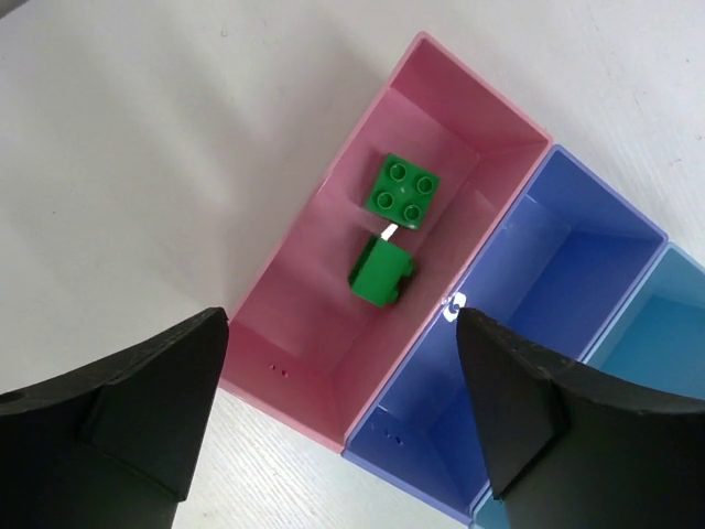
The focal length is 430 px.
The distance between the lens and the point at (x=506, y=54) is 24.7 cm.
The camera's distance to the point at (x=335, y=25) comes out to 23.2 cm.
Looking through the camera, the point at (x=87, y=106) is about 22.2 cm away.
